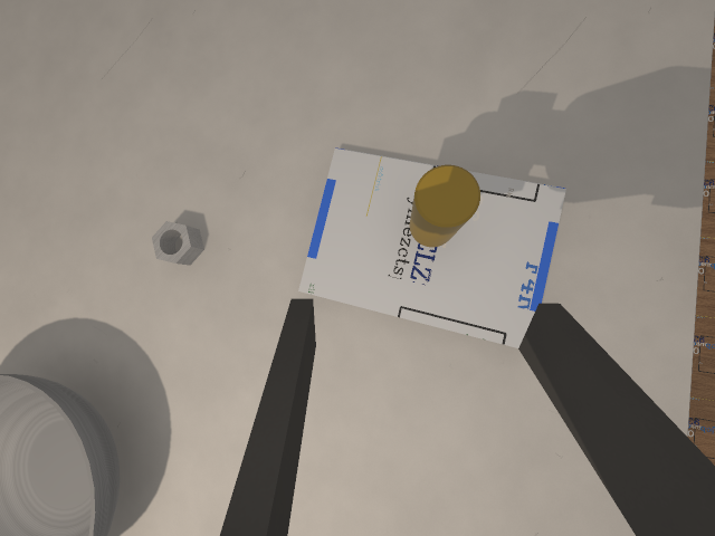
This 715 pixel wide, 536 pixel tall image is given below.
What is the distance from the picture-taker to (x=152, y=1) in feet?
0.925

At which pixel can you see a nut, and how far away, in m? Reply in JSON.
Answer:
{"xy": [170, 239], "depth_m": 0.251}

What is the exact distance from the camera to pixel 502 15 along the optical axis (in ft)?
0.765

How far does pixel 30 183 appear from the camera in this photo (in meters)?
0.284

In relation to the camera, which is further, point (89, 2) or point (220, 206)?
point (89, 2)

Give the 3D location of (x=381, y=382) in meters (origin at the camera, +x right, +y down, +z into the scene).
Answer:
(0.018, 0.087, 0.223)

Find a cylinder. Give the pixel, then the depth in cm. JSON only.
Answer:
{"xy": [442, 204], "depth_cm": 14.9}

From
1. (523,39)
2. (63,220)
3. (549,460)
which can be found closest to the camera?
(549,460)

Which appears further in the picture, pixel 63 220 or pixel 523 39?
pixel 63 220

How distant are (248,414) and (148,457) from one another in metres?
0.097

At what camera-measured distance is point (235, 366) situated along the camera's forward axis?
0.240 meters

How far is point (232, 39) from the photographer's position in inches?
10.47

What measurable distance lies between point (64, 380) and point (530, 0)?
0.507m

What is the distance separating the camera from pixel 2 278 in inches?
11.02

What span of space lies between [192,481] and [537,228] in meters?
0.332

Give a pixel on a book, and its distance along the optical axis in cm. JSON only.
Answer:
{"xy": [432, 280], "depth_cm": 21.5}

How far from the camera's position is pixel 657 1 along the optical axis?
218mm

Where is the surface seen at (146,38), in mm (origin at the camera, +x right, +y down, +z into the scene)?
(-201, -219, 279)

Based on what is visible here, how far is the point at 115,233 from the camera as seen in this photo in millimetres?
267

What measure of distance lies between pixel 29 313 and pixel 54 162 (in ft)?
0.476
